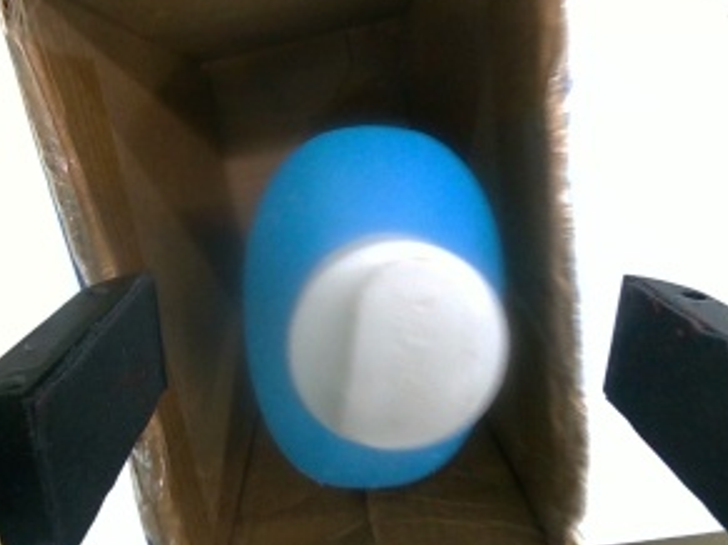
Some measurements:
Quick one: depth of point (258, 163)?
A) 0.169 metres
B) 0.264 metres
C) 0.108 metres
B

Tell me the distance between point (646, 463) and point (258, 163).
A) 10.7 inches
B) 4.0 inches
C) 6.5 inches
A

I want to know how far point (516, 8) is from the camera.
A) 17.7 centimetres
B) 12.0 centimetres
B

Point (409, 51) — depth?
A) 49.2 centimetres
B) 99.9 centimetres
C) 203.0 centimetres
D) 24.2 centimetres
D

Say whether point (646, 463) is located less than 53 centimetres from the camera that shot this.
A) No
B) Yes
B

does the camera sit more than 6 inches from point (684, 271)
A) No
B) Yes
B

